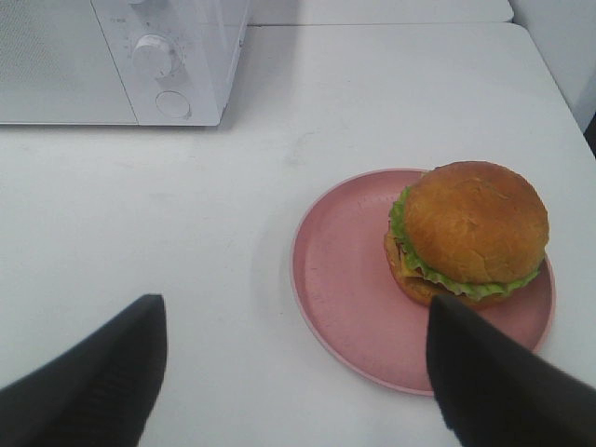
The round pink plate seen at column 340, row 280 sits 40.2 centimetres from the camera.
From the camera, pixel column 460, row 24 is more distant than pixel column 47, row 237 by 23.5 centimetres.
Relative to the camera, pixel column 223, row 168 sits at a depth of 50.3 centimetres.
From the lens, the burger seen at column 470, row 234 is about 32.4 centimetres away.
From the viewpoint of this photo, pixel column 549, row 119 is 53.8 centimetres away.
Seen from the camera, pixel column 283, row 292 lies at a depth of 39.8 centimetres.
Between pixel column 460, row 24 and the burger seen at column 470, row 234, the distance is 47.3 centimetres.
